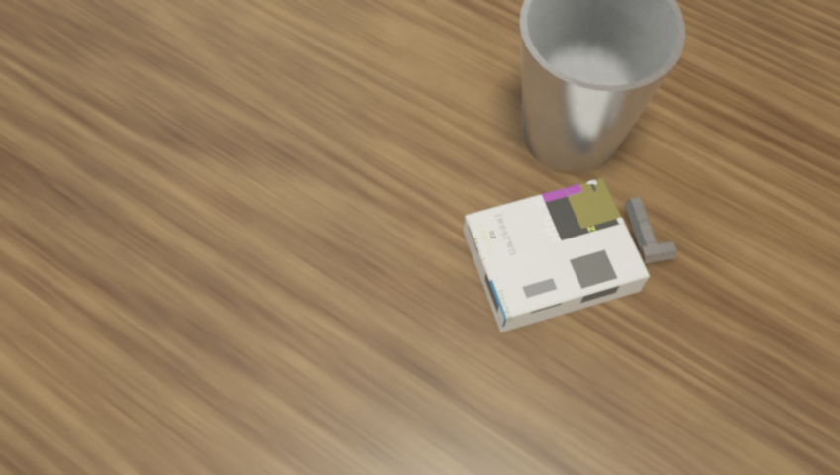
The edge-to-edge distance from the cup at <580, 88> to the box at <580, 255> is 1.2cm.
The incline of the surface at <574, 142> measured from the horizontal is 83°.
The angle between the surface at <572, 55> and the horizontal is 83°.
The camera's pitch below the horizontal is 64°.
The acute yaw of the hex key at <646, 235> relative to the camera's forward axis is 10°.
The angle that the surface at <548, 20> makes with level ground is 83°.
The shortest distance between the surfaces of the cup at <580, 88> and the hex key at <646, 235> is 2.4cm.
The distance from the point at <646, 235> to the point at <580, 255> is 4.1cm.
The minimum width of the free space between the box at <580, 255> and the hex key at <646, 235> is 0.7cm.
